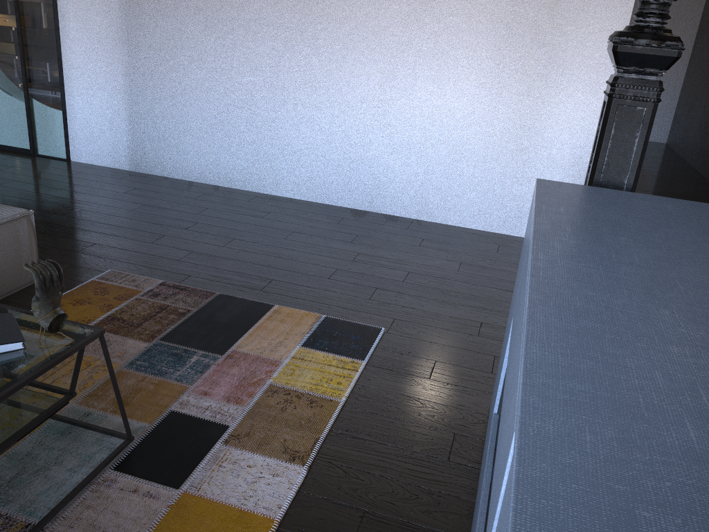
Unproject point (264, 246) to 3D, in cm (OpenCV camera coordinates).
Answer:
(-52, -14, 355)

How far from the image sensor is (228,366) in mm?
2306

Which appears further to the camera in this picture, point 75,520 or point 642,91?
point 642,91

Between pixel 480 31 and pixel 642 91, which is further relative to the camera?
pixel 480 31

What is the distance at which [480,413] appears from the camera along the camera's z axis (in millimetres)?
2178

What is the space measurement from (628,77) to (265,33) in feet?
9.39

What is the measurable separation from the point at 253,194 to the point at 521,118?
6.39 ft

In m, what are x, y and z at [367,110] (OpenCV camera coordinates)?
(0.09, -1.08, 4.16)

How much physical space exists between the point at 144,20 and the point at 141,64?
0.31 m

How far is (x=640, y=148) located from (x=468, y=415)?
1.06 m

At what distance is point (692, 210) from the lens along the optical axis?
1.72 m

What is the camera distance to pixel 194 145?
182 inches

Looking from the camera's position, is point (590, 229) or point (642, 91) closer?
point (590, 229)

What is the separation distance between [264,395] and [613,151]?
1.44 metres

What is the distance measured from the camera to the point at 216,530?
1576 mm

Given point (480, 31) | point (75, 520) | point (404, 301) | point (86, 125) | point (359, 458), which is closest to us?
point (75, 520)

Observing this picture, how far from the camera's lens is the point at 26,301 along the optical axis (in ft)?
8.73

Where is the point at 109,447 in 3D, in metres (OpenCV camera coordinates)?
(-0.73, 0.53, 1.83)

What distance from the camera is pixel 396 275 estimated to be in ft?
10.9

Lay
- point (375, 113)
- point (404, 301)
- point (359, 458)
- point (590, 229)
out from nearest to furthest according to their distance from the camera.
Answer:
point (590, 229) < point (359, 458) < point (404, 301) < point (375, 113)

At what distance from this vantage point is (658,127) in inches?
352

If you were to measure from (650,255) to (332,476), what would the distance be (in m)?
1.07

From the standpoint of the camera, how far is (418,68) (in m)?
3.97
